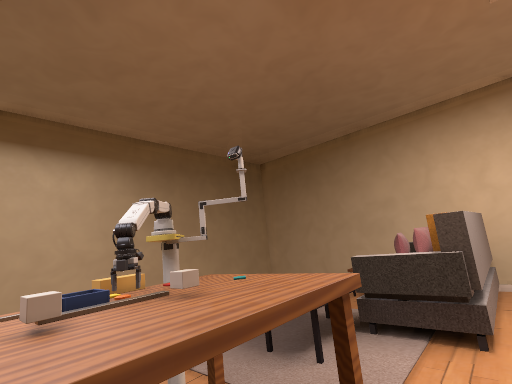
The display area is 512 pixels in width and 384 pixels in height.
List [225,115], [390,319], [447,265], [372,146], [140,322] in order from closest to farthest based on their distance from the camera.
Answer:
[140,322], [447,265], [390,319], [225,115], [372,146]

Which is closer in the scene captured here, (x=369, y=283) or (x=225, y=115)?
(x=369, y=283)

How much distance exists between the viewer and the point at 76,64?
8.418 ft

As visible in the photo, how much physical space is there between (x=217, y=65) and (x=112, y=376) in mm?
2869

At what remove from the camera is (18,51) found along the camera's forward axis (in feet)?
7.68

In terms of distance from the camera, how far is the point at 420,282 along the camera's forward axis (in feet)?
7.29

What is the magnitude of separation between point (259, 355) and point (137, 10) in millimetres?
2845

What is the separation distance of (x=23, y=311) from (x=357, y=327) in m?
2.81

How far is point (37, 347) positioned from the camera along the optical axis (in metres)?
0.47

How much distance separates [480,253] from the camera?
2462 mm

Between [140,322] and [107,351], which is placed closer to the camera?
[107,351]

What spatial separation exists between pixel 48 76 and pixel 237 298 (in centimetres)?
310.2

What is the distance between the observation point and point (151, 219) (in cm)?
425.1

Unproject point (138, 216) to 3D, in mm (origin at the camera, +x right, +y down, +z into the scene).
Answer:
(-444, 93, 1052)

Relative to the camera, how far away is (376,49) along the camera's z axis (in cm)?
280.1

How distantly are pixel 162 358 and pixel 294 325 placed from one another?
9.486ft

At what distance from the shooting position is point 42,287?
3.13 meters

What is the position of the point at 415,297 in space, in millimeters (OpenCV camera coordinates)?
(1324, 876, 2313)

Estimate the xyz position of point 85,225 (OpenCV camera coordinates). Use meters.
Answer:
(-2.187, 0.430, 3.574)

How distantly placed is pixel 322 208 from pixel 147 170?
10.491 feet

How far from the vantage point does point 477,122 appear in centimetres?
384.7

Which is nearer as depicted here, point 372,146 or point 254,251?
point 372,146

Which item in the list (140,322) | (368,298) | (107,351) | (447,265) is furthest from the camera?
(368,298)
